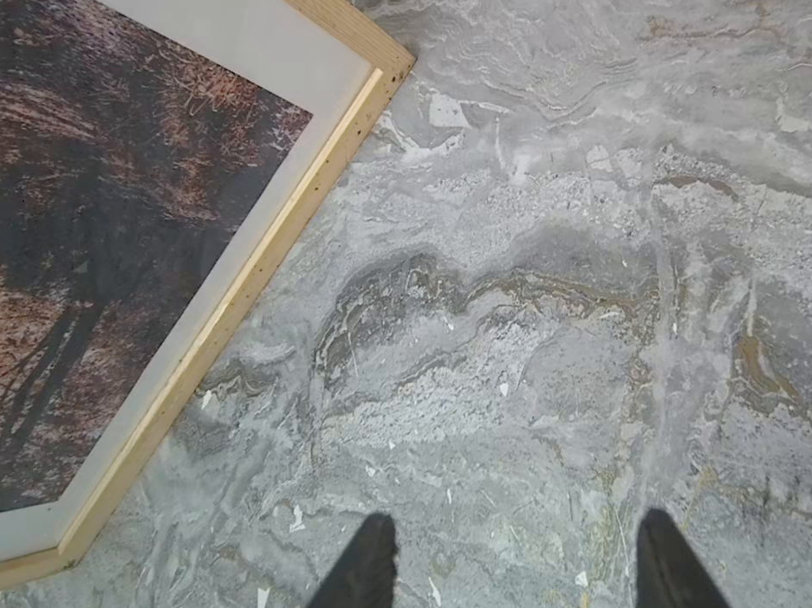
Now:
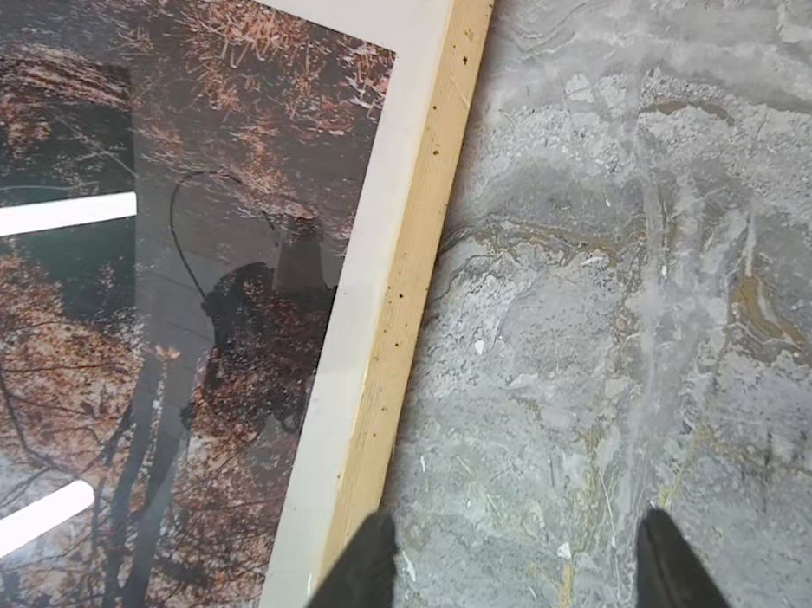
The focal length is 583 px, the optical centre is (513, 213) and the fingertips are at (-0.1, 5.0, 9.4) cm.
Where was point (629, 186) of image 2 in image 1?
[644, 249]
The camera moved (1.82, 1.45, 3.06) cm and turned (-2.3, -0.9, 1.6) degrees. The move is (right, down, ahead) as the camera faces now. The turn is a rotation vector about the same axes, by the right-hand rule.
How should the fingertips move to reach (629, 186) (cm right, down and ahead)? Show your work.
In image 1: (644, 249)
Lens distortion: small, but non-square pixels can throw off triangulation
Depth by eye ≈ 25.0 cm
Right of the camera = (x - centre x) × depth / focal length = (629 - 513) × 25.0 / 583 = 5.0 cm
Down from the camera = (y - centre y) × depth / focal length = (186 - 213) × 25.0 / 583 = -1.2 cm
From the fingertips = (right, down, depth) - fingertips = (5.0, -1.2, 25.0) - (-0.1, 5.0, 9.4) = (5.1, -6.2, 15.6) cm
If I closed now, would that point be between the fingertips? no
